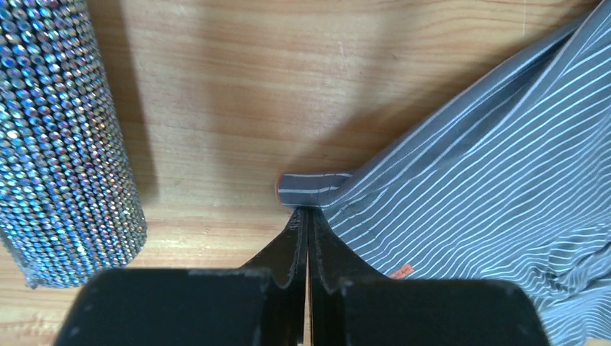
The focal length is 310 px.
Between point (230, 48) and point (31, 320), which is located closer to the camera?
point (230, 48)

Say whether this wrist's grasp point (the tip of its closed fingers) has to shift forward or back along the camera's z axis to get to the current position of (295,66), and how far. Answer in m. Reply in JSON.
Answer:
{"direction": "back", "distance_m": 0.036}

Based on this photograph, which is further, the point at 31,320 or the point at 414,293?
the point at 31,320

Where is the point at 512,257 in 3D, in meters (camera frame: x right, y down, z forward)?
(0.137, 0.056, 0.210)

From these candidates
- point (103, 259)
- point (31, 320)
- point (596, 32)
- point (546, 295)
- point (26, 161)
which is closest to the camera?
point (26, 161)

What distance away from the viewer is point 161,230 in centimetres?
14.2

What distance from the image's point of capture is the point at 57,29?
0.229ft

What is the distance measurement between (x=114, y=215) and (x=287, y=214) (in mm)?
75

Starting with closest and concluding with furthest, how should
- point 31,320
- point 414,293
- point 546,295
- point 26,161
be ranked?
1. point 414,293
2. point 26,161
3. point 31,320
4. point 546,295

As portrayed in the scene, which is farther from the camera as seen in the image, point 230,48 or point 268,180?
point 268,180

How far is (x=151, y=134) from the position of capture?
11.6 centimetres

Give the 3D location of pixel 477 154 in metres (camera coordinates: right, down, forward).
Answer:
(0.082, -0.011, 0.152)

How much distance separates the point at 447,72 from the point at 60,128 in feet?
0.433

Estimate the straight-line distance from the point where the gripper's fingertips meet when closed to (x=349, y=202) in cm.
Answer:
2.0

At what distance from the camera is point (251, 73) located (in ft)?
0.366

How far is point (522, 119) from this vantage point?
14.6 cm

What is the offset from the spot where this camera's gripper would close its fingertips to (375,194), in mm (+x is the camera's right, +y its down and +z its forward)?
(33, -8, 5)

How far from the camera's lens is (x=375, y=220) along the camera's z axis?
164 millimetres

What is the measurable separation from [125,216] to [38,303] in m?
0.101

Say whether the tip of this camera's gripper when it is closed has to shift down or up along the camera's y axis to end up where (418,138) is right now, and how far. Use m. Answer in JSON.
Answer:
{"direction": "up", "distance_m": 0.033}

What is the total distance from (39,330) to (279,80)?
0.593 feet

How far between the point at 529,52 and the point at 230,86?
0.120m

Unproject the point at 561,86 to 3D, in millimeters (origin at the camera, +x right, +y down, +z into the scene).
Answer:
(114, -41, 140)

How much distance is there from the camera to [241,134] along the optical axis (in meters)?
0.124

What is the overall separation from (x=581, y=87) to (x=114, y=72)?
194 millimetres

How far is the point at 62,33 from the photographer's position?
7.1 cm

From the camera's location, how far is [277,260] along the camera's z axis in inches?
3.27
